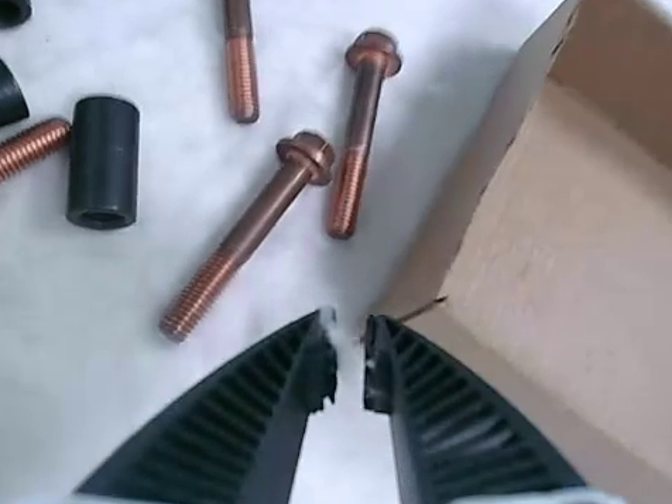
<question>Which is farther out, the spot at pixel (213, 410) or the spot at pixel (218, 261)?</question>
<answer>the spot at pixel (218, 261)</answer>
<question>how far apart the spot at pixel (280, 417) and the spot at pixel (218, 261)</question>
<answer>about 0.081 m</answer>
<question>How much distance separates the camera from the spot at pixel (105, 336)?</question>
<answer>about 0.175 m</answer>
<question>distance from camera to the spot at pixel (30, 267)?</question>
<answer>about 0.174 m</answer>
